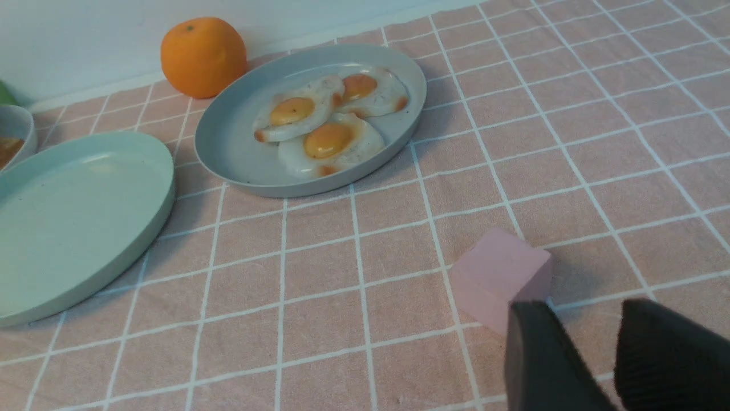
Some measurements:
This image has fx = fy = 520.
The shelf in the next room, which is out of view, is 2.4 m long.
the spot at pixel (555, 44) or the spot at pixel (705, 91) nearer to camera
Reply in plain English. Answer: I'd say the spot at pixel (705, 91).
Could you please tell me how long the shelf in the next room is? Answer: The shelf in the next room is 2.4 m long.
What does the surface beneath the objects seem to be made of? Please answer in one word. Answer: Tile
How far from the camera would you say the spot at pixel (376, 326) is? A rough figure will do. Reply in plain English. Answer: About 11 inches.
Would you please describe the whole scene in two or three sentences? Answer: The photo shows a tiled surface with pale grout lines, holding a plate of fried eggs, an empty pale green plate and a pink block. A round orange object sits near the back by a light-coloured wall, and part of a bowl shows at the left edge. Dark gripper fingers reach in from the bottom right.
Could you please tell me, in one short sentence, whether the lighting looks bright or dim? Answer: The lighting looks rather dim and soft.
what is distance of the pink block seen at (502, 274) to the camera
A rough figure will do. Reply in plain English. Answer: The depth is 9 inches.
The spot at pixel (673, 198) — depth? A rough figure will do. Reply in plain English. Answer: Around 12 inches.
